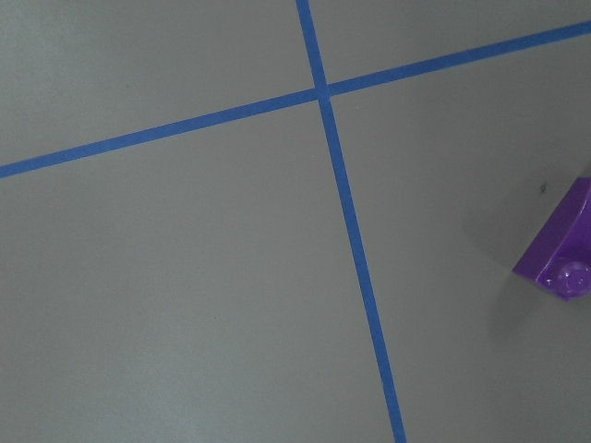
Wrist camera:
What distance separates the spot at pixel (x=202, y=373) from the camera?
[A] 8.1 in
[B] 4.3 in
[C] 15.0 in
[C] 15.0 in
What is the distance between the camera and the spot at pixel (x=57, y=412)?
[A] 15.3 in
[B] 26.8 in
[A] 15.3 in
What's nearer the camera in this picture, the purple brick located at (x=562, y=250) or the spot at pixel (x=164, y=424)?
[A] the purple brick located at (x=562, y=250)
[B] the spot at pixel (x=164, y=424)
[A] the purple brick located at (x=562, y=250)
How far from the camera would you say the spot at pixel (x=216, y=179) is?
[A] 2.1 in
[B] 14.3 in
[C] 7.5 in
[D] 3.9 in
[B] 14.3 in
